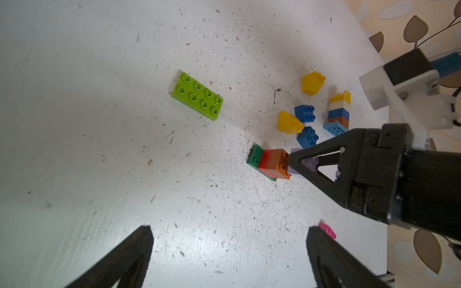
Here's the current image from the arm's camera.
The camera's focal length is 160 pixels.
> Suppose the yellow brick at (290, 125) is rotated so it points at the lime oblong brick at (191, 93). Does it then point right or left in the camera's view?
left
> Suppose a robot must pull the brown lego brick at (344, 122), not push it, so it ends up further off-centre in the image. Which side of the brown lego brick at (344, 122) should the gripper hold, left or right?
right
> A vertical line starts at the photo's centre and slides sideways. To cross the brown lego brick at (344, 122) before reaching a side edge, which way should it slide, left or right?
right
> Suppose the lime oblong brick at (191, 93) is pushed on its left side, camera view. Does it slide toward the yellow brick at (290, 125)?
yes
